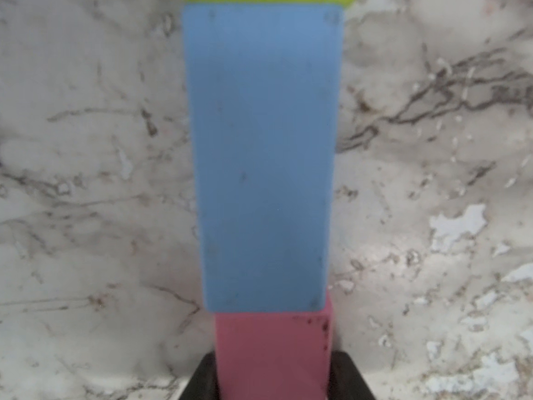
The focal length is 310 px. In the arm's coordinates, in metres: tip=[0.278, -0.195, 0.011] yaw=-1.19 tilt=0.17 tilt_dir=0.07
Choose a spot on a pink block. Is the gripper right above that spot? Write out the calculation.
Pink block: pixel (272, 347)
Going straight down, the gripper lands at: (272, 364)
Offset right in the image ≈ -0.001 m
Offset up in the image ≈ 0.021 m
Image right, in the arm's axes = (cos(yaw), sin(yaw)) = (cos(-1.19), sin(-1.19)) = (0.372, -0.928)
Image up, in the arm's axes = (-sin(yaw), cos(yaw)) = (0.928, 0.372)
Move = offset right × image right + offset up × image up = -0.001 × (0.372, -0.928) + 0.021 × (0.928, 0.372) = (0.019, 0.009) m
New position = tip + move = (0.278, -0.195) + (0.019, 0.009) = (0.297, -0.186) m
Distance to move = √(0.019² + 0.009²) = 0.021 m
Lined up (within 0.02 m)? 0.021 ≥ 0.02, so no
